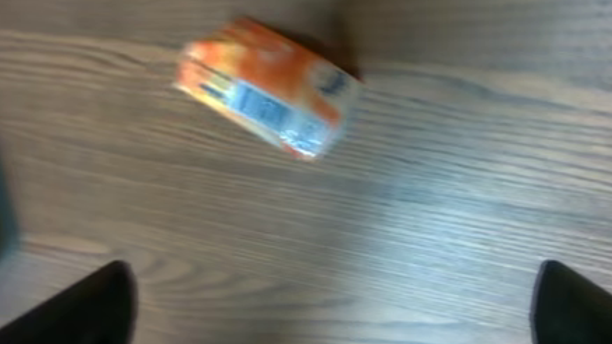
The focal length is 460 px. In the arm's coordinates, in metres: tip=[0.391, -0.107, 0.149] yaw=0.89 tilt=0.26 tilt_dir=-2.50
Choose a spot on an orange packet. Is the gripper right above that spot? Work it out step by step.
Orange packet: pixel (273, 87)
Spot straight below the gripper: (400, 80)
Error right in the picture ≈ -0.051 m
Error up in the picture ≈ 0.006 m
Picture right, in the arm's axes = (cos(yaw), sin(yaw)) = (cos(0.89), sin(0.89)) = (0.629, 0.777)
Picture up, in the arm's axes = (-sin(yaw), cos(yaw)) = (-0.777, 0.629)
Move = error right × picture right + error up × picture up = -0.051 × (0.629, 0.777) + 0.006 × (-0.777, 0.629) = (-0.037, -0.036) m
Goal = tip + move = (0.391, -0.107) + (-0.037, -0.036) = (0.354, -0.143) m
Distance to move = √((-0.037)² + (-0.036)²) = 0.052 m
Lined up (within 0.02 m)? 0.052 ≥ 0.02, so no
